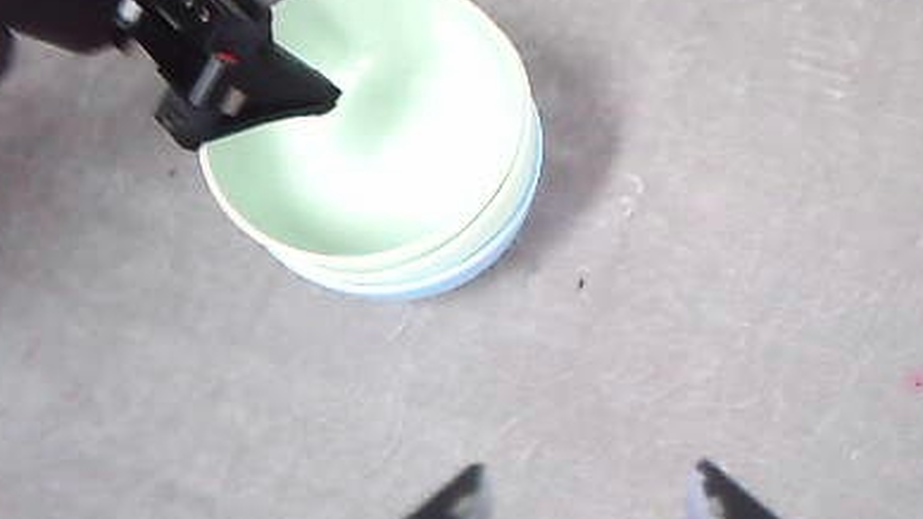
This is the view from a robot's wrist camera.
Compared with the jaws, the pale green top bowl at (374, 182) is off to the left.
Along where the gripper points, the separation between its tips and the pale green top bowl is 35 centimetres.
